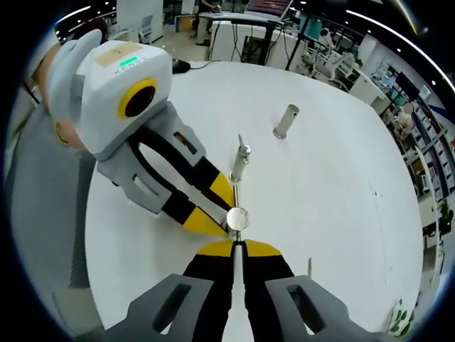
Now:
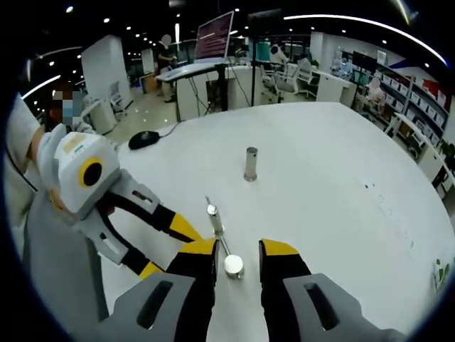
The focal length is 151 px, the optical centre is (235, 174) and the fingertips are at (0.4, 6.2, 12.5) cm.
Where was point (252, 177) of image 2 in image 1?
[281, 134]
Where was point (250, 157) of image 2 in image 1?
[289, 114]
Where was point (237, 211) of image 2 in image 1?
[260, 164]
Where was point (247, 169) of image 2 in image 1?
[280, 125]
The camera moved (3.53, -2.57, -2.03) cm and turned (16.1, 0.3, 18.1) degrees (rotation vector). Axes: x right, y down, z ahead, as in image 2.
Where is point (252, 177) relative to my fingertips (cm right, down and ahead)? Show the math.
Same point in image 1: (281, 134)
Lens distortion: too large to triangulate
Estimated depth ≈ 28.2 cm
Right of the camera = (x − centre x) × depth ÷ focal length = (252 − 235) × 28.2 ÷ 151 = 3.2 cm
Down from the camera = (y − centre y) × depth ÷ focal length = (177 − 174) × 28.2 ÷ 151 = 0.6 cm
Offset = (right, down, depth) − fingertips = (3.2, 0.6, 28.2) − (0.4, 6.2, 12.5) = (2.8, -5.6, 15.7) cm
Between the fingers? no
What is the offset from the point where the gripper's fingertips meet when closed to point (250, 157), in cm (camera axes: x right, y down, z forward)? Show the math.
Same point in image 1: (289, 114)
Lens distortion: too large to triangulate
Estimated depth ≈ 25.1 cm
Right of the camera = (x − centre x) × depth ÷ focal length = (250 − 235) × 25.1 ÷ 151 = 2.5 cm
Down from the camera = (y − centre y) × depth ÷ focal length = (157 − 174) × 25.1 ÷ 151 = -2.8 cm
Offset = (right, down, depth) − fingertips = (2.5, -2.8, 25.1) − (0.4, 6.2, 12.5) = (2.1, -9.0, 12.6) cm
Between the fingers? no
